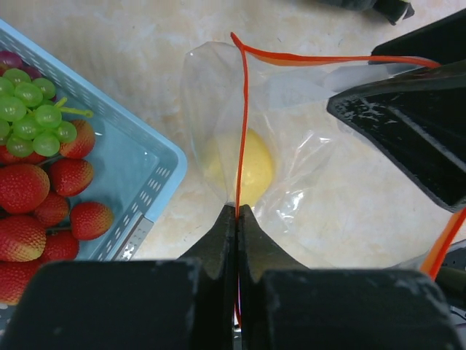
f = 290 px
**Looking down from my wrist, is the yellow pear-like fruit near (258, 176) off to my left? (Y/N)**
N

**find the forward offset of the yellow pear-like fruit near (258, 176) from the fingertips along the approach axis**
Around 11.0 cm forward.

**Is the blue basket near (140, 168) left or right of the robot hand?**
Left, I think.

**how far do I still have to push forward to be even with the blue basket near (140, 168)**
12.2 cm from the fingertips.

